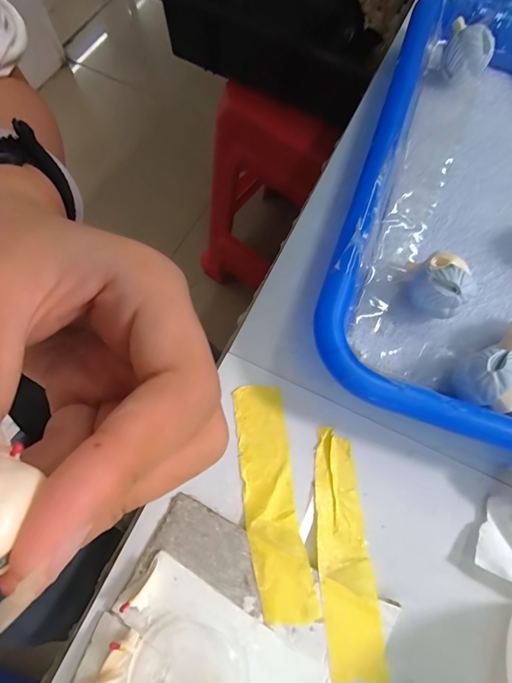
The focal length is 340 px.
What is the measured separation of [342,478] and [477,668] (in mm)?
78

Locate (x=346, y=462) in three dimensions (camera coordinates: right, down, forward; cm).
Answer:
(3.7, 4.9, 13.8)

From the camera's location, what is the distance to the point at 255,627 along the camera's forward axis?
11.3 cm

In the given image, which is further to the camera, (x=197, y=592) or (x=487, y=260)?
(x=487, y=260)

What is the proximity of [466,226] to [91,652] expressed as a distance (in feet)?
0.754

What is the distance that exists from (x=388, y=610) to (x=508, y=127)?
240mm

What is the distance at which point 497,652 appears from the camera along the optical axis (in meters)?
0.120

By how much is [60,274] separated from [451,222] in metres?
0.169

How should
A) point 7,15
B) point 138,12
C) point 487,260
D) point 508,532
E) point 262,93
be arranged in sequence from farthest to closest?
point 138,12
point 262,93
point 7,15
point 487,260
point 508,532

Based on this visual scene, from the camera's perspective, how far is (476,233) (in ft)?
0.544

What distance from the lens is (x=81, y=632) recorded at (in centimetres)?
11.4

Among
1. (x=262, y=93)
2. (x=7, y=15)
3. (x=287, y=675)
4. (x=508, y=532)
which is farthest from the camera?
(x=262, y=93)

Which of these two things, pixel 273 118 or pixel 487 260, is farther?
pixel 273 118

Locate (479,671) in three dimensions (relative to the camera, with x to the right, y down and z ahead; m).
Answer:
(0.080, 0.118, 0.117)

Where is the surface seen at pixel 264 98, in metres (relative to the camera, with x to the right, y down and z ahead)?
(0.013, -0.371, 0.541)

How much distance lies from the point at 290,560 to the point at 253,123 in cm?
61.9

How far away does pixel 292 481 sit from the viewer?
0.134 meters

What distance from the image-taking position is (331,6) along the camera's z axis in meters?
0.526

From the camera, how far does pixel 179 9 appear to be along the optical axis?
515 millimetres

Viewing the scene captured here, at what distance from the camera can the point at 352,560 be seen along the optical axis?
12.5 cm

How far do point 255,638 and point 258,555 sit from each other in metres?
0.024

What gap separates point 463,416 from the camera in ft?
0.382
